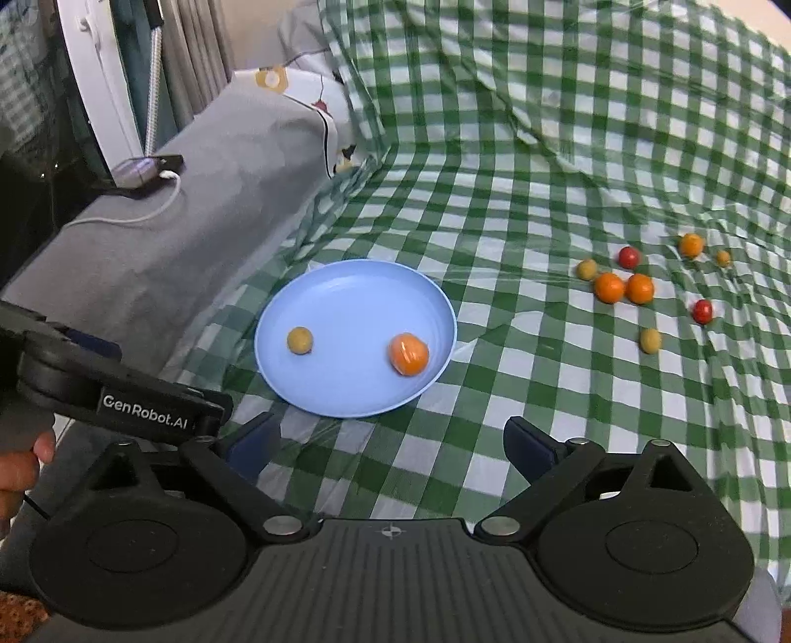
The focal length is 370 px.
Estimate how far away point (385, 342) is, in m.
0.37
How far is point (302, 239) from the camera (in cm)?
45.2
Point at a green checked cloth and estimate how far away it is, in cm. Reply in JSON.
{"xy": [534, 139], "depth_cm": 51.7}
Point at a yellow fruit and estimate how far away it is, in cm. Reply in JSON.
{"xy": [300, 340], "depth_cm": 35.2}
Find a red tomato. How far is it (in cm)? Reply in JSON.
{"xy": [701, 311], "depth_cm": 34.5}
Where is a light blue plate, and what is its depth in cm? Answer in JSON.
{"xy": [355, 304], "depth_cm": 39.8}
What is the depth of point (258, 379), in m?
0.35
